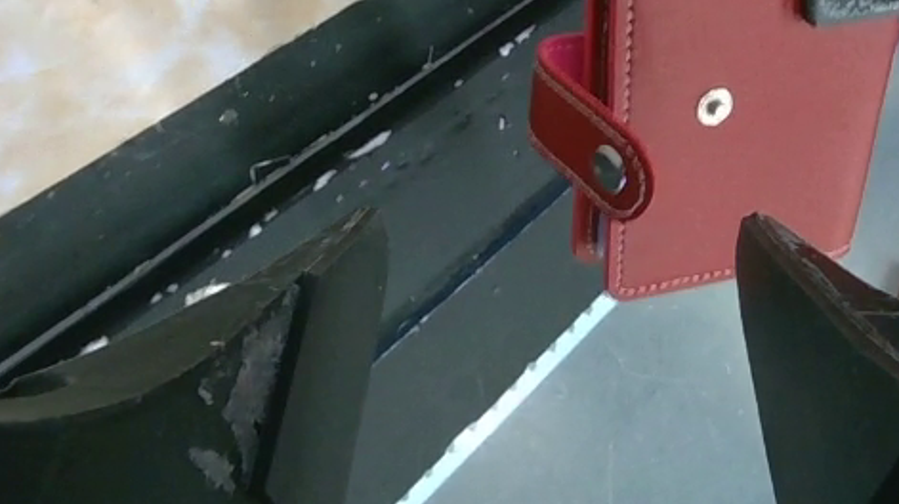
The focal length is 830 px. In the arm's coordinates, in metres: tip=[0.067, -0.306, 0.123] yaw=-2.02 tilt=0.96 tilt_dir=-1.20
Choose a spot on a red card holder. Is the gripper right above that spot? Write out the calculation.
Red card holder: at (707, 102)
Where the gripper would land: (250, 123)
Offset right in the image ≈ 0.055 m
Offset up in the image ≈ 0.017 m
Image right, in the arm's axes = (cos(yaw), sin(yaw)) = (cos(-2.02), sin(-2.02)) = (-0.434, -0.901)
Image up, in the arm's axes = (-sin(yaw), cos(yaw)) = (0.901, -0.434)
Move = offset right × image right + offset up × image up = 0.055 × (-0.434, -0.901) + 0.017 × (0.901, -0.434) = (-0.009, -0.057) m
Target = tip + move = (0.067, -0.306) + (-0.009, -0.057) = (0.058, -0.363) m
Distance to move = √((-0.009)² + (-0.057)²) = 0.058 m
Lined up (within 0.02 m)? 0.058 ≥ 0.02, so no
